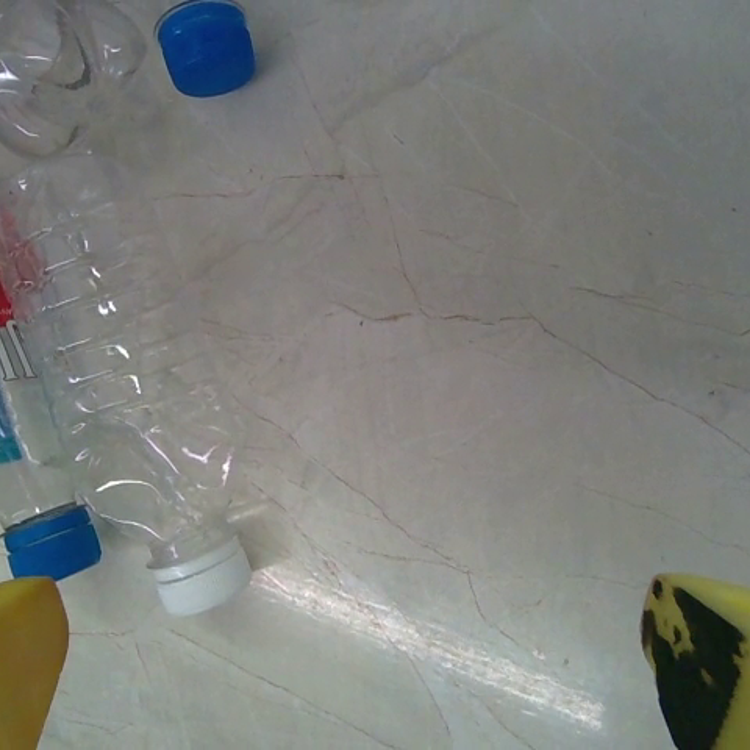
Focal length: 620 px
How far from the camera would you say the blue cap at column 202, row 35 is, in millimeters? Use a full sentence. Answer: The camera sees the blue cap at column 202, row 35 at a depth of 198mm.
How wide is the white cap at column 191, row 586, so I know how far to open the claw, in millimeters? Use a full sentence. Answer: The true width of the white cap at column 191, row 586 is 17mm.
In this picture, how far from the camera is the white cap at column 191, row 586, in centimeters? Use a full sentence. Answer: The white cap at column 191, row 586 is at a depth of 20.2cm.
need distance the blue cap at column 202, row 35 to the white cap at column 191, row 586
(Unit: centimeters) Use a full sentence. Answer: The straight-line distance between the blue cap at column 202, row 35 and the white cap at column 191, row 586 is 18.1cm.
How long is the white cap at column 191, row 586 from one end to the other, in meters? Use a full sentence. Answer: The object referred to as the white cap at column 191, row 586 is roughly 0.031m long.
